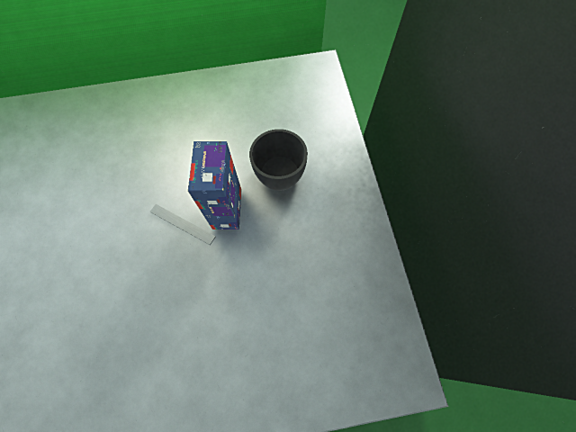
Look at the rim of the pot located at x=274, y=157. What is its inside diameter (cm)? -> about 9 centimeters
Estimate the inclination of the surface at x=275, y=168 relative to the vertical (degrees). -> about 90°
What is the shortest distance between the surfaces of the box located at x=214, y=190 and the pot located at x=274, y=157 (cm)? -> about 3 centimeters
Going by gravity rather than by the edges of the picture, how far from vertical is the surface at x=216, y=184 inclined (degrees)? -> about 90°
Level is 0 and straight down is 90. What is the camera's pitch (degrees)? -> about 68°
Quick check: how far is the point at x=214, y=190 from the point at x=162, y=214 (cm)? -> about 20 centimeters
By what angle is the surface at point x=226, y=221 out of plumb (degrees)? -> about 0°
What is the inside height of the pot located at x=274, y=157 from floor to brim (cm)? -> about 7 centimeters
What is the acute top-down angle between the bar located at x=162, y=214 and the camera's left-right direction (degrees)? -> about 29°
